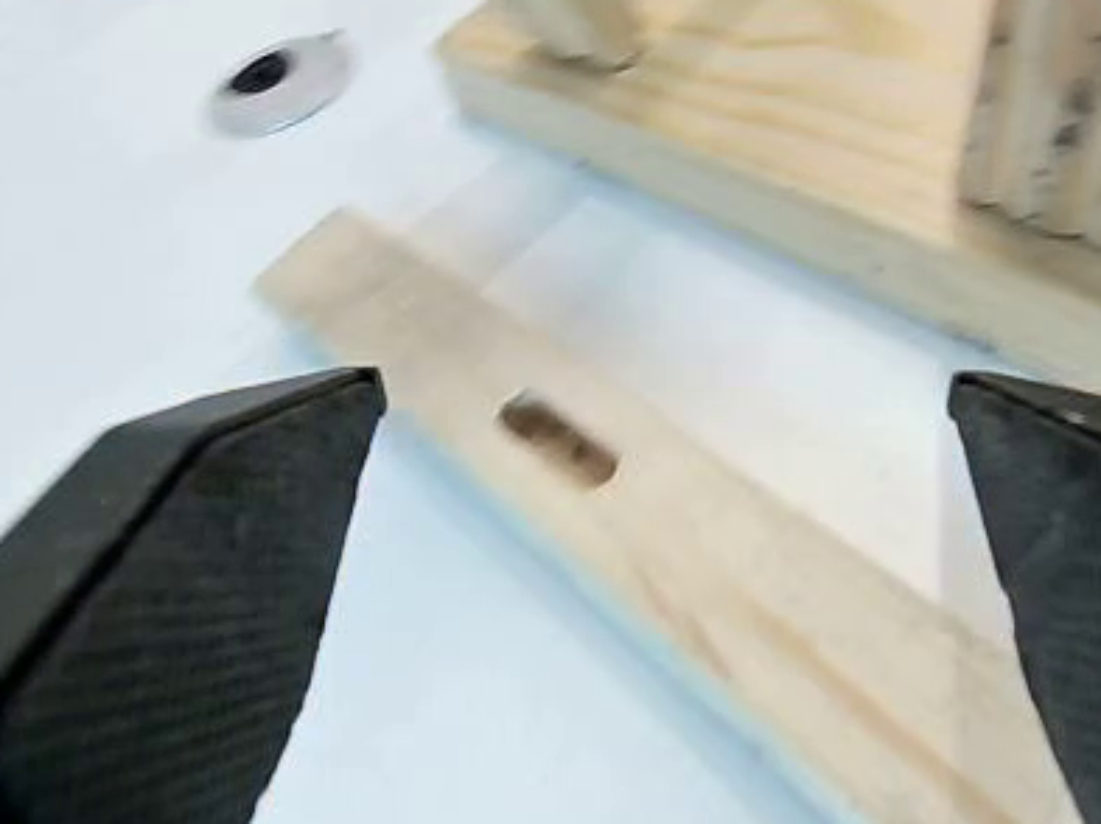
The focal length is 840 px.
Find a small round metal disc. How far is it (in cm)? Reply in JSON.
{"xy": [298, 77], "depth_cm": 32.2}
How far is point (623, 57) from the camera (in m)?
0.234
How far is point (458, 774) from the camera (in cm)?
14.8
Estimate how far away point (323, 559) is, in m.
0.087
